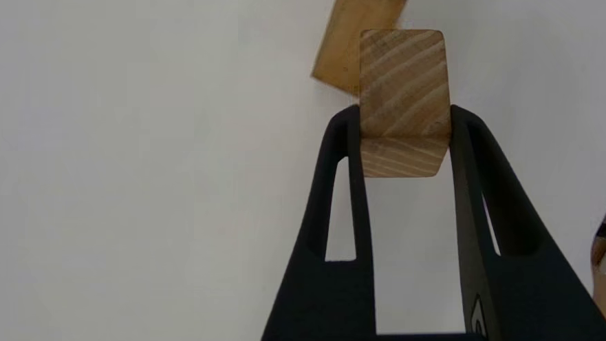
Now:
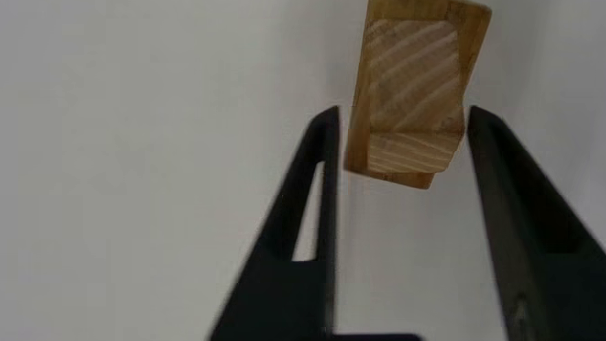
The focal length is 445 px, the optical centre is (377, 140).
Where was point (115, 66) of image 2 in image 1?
[162, 0]
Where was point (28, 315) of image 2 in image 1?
[30, 185]
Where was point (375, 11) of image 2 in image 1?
out of view
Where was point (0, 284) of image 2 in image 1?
[15, 154]
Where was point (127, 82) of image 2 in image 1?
[168, 13]
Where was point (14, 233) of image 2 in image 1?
[43, 112]
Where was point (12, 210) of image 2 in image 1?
[48, 93]
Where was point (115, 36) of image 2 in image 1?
out of view
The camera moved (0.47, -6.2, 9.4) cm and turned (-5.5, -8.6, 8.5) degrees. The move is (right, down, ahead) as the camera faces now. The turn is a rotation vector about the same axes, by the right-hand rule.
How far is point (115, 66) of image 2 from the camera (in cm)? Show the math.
In image 1: (162, 0)
Lens distortion: small
Without the rotation = (162, 0) rotated by (5.5, 8.6, -8.5) degrees = (214, -10)
Shift in x = 214 − 115 = 99 px
Pixels from centre = 214 − 377 = -163 px
Depth = (focal length × move right − pixels from centre × move ahead) ÷ shift = (445 × 0.47 − (-163) × 9.4) ÷ 99 = (209.15 − (-1532.2)) ÷ 99 = 1741.35 ÷ 99 = 17.6 cm
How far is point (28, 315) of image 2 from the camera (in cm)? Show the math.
In image 1: (30, 185)
Lens distortion: small
Without the rotation = (30, 185) rotated by (5.5, 8.6, -8.5) degrees = (135, 181)
Shift in y = 181 − 315 = -134 px
Pixels from centre = 181 − 140 = 41 px
Depth = (focal length × move down − pixels from centre × move ahead) ÷ shift = (445 × (-6.2) − 41 × 9.4) ÷ (-134) = (-2759 − 385.4) ÷ (-134) = -3144.4 ÷ (-134) = 23.5 cm
